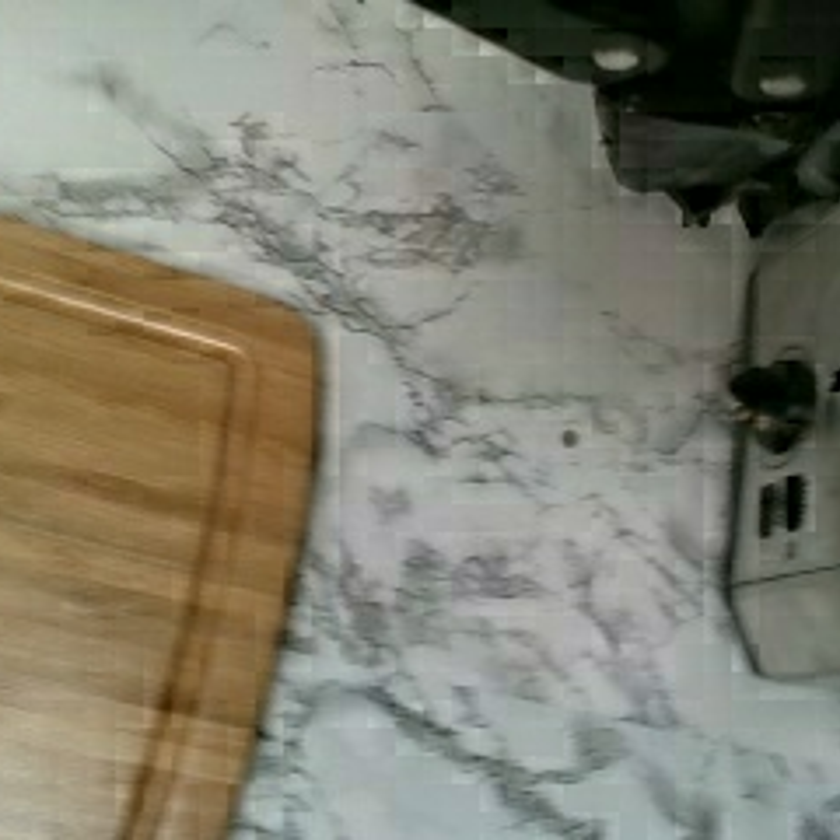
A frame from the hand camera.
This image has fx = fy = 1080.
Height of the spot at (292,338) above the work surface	19 millimetres
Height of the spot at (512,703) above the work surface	0 millimetres
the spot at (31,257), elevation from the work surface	19 millimetres
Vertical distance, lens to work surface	341 millimetres
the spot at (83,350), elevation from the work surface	19 millimetres
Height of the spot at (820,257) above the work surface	68 millimetres
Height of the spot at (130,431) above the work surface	19 millimetres
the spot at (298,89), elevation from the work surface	0 millimetres
